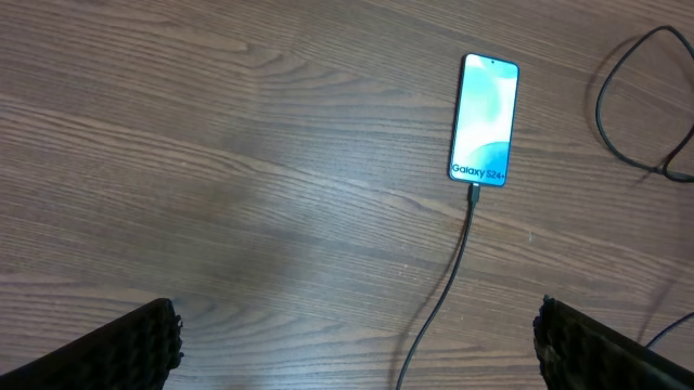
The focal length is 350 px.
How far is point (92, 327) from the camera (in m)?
0.355
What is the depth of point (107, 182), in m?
0.359
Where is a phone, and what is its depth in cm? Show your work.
Location: (480, 151)
Endpoints: (476, 182), (492, 57)
Size in the image = √((492 - 476)² + (182 - 57)²) = 126 px
True size ≈ 15.6 cm
Depth = focal length · true size / size in the image = 350 · 15.6 / 126 = 43.3 cm
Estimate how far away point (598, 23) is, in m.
0.475
